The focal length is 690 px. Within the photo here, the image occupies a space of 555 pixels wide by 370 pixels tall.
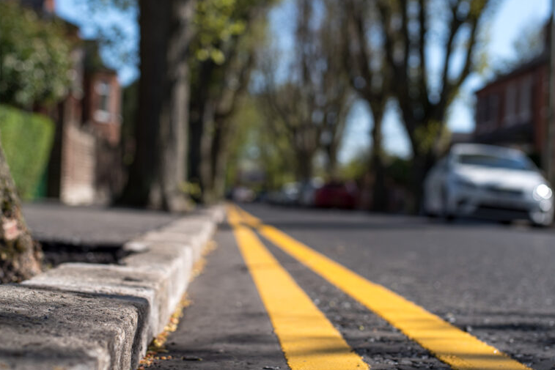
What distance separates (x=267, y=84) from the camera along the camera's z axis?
4305cm

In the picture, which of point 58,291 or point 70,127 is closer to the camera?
point 58,291

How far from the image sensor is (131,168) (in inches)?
467

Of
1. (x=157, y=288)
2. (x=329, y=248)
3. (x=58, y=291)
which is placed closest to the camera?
(x=58, y=291)

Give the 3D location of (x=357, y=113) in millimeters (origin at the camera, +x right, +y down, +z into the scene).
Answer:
(5752, -5127, 49980)

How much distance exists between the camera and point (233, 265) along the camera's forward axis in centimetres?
558

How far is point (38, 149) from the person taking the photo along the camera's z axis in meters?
16.5

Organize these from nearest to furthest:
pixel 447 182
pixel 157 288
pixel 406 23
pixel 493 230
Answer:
pixel 157 288 < pixel 493 230 < pixel 447 182 < pixel 406 23

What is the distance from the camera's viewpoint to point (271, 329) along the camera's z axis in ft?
10.2

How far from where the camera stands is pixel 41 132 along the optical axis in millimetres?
16617

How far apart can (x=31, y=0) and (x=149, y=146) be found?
20417 mm

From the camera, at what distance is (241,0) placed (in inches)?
815

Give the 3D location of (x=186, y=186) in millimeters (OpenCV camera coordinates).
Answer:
(-1690, 27, 12826)

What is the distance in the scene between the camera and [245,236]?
9029 millimetres

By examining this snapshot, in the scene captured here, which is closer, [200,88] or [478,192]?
[478,192]

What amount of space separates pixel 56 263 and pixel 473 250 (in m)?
4.31

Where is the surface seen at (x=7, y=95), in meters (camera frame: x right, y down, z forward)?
(-7.31, -2.42, 18.52)

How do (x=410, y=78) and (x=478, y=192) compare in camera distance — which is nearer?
(x=478, y=192)

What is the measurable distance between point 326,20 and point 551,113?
21419mm

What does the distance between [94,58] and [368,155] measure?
35.7m

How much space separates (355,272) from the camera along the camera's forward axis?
5188 millimetres

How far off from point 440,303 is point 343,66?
28281mm

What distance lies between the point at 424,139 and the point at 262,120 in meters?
40.6
